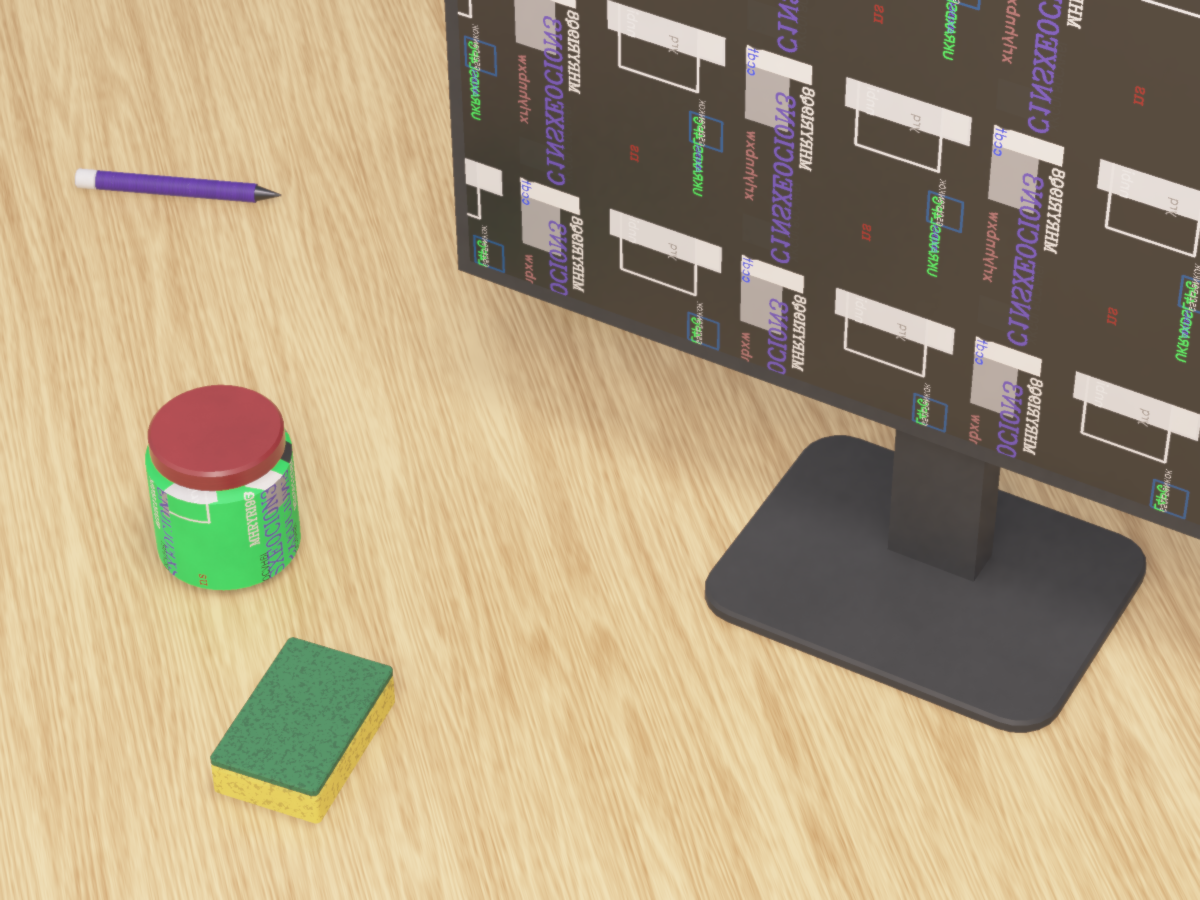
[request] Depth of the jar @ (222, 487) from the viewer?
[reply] 6.2 feet.
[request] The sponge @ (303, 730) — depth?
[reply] 6.0 feet.
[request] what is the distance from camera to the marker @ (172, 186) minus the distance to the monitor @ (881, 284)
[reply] 1.3 feet.
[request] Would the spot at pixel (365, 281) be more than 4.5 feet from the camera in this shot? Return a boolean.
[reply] True
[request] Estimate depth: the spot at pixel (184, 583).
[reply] 6.4 feet.
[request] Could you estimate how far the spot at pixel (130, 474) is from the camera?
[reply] 6.6 feet.
